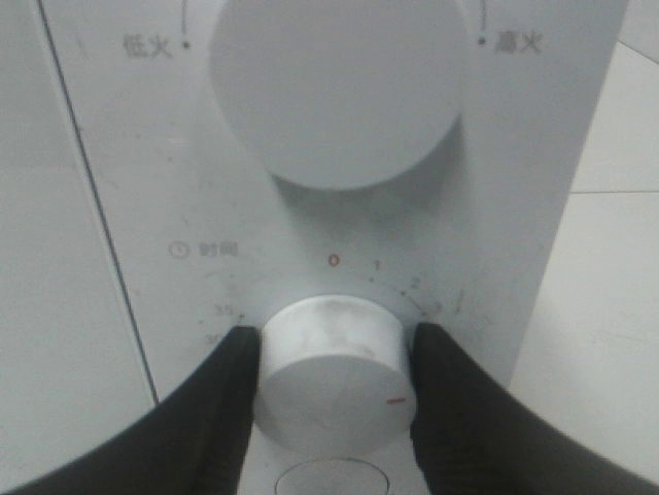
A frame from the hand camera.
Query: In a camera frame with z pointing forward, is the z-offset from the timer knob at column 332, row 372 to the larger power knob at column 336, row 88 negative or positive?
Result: negative
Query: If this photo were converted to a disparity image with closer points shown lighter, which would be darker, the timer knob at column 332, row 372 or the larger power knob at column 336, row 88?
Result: the timer knob
